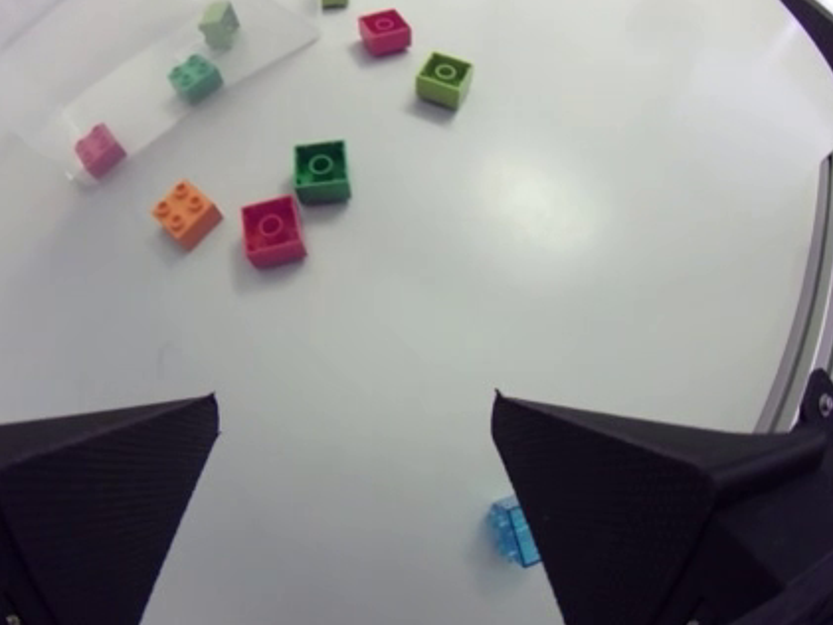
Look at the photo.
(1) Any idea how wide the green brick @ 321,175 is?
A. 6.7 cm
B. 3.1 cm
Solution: B. 3.1 cm
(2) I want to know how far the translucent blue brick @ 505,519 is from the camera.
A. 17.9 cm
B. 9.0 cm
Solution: A. 17.9 cm
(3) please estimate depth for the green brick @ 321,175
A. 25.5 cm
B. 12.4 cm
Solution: A. 25.5 cm
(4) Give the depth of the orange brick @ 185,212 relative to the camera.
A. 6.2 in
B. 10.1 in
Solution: B. 10.1 in
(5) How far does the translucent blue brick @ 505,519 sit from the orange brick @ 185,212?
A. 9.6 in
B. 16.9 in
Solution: A. 9.6 in
